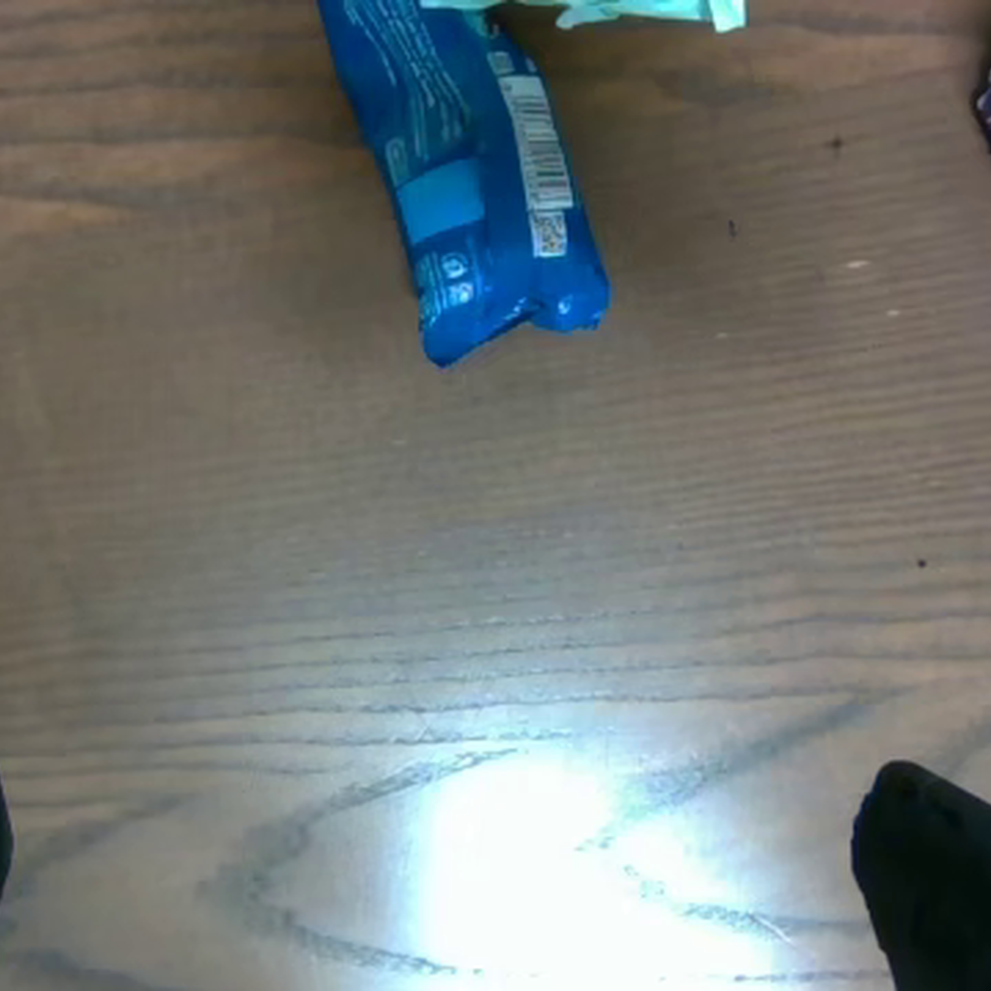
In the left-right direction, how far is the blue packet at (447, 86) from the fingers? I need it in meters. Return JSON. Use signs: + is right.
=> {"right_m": 0.006}
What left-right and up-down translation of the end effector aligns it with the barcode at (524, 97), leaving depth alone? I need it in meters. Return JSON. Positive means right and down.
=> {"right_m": 0.026, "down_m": -0.063}
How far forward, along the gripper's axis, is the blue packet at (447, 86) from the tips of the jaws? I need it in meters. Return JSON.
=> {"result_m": 0.186}
